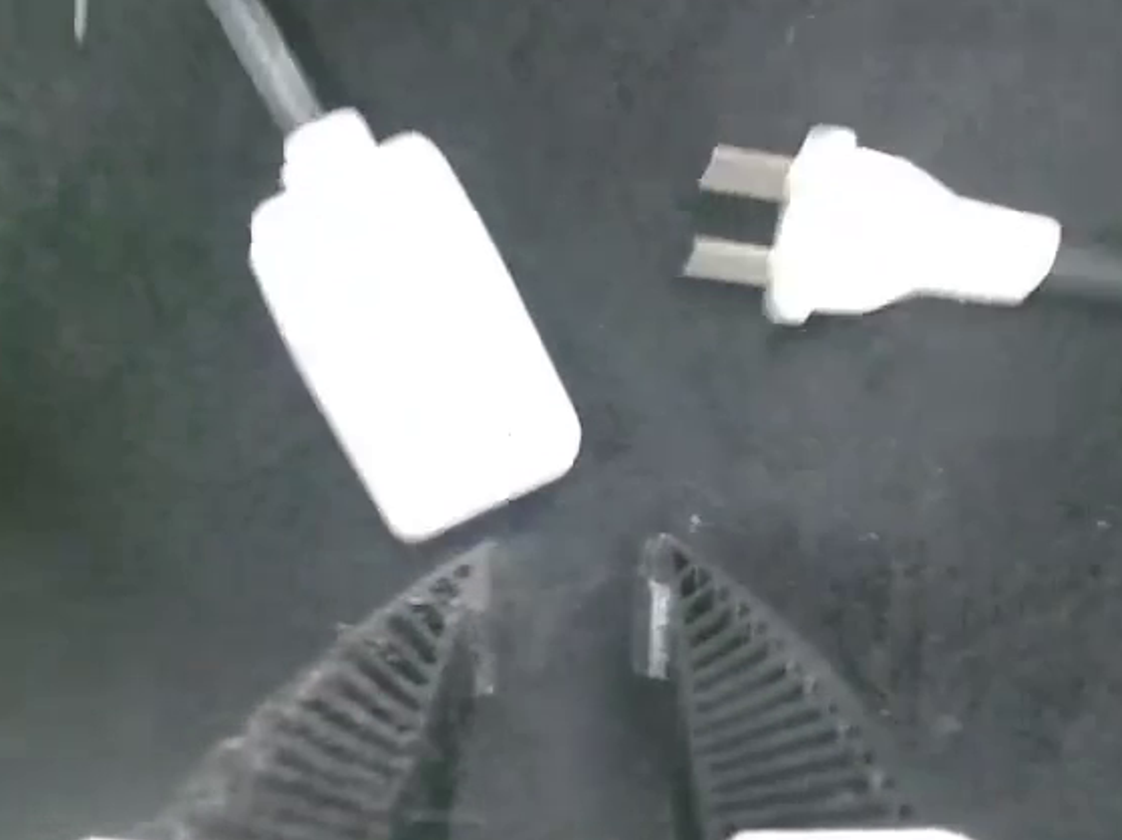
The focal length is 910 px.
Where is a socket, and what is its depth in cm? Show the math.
Location: (411, 326)
Edge pixels: (305, 125), (496, 508)
Size in pixels = √((496 − 305)² + (508 − 125)²) = 428 px
True size ≈ 6.0 cm
Distance = focal length × true size ÷ size in pixels = 910 × 6.0 ÷ 428 = 12.8 cm
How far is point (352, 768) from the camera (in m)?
0.085
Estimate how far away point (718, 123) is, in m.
0.137
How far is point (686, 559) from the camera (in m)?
0.135
